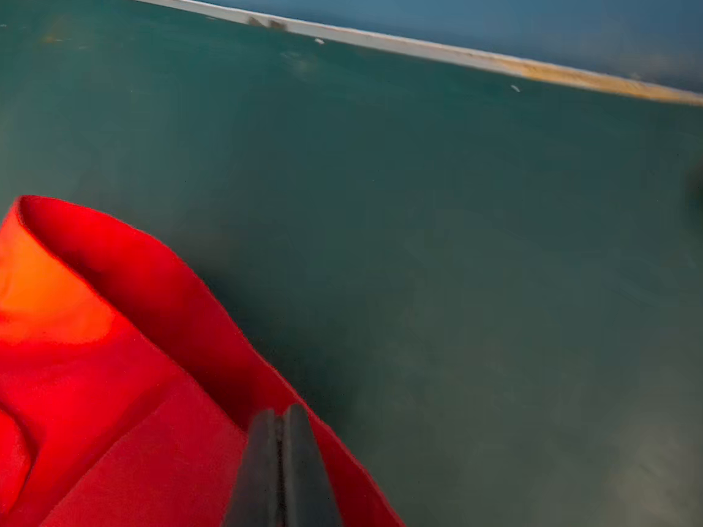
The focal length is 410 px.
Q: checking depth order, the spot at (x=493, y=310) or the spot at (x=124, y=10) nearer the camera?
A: Going with the spot at (x=493, y=310).
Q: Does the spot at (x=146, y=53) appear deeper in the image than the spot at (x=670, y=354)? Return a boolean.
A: true
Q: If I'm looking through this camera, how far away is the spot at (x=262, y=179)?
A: The spot at (x=262, y=179) sits about 250 mm away.
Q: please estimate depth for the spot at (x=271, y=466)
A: Its depth is about 79 mm.
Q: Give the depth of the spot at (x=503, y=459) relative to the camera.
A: Somewhere near 203 mm.
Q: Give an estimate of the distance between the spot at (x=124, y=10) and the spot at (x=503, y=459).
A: roughly 400 mm
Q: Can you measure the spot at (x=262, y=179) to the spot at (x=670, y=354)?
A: Just about 206 mm.
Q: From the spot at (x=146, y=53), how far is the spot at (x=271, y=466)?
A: Roughly 326 mm.
